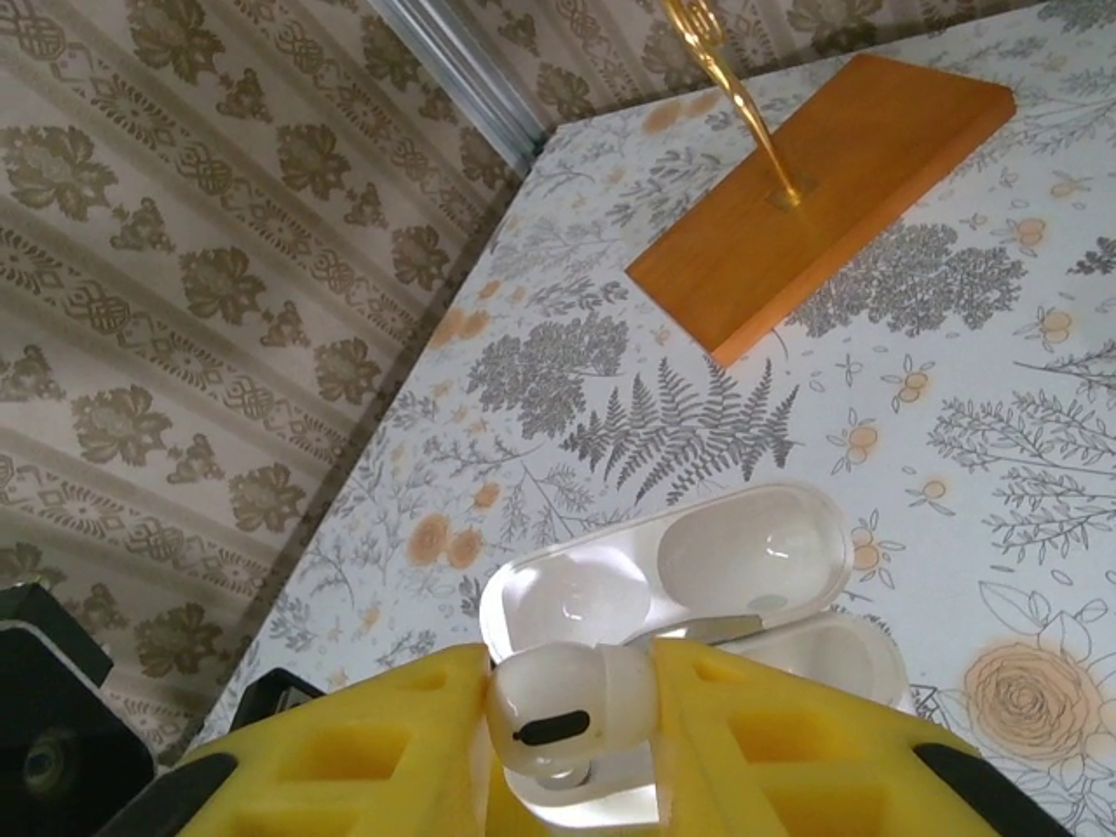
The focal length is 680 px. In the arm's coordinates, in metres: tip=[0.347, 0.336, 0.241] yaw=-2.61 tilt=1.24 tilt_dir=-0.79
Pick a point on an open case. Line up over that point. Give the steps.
Open case: pixel (698, 602)
Spot straight below the gripper: (571, 677)
Error right in the image ~ 0.013 m
Error up in the image ~ 0.013 m
Image right, in the arm's axes = (cos(yaw), sin(yaw)) = (cos(-2.61), sin(-2.61)) = (-0.862, -0.507)
Image up, in the arm's axes = (-sin(yaw), cos(yaw)) = (0.507, -0.862)
Move = error right * image right + error up * image up = 0.013 * (-0.862, -0.507) + 0.013 * (0.507, -0.862) = (-0.005, -0.018) m
Goal = tip + move = (0.347, 0.336) + (-0.005, -0.018) = (0.342, 0.318) m
Length of the move = sqrt((-0.005)**2 + (-0.018)**2) = 0.019 m
Lined up to begin with (within 0.02 m)? 0.019 < 0.02, so yes
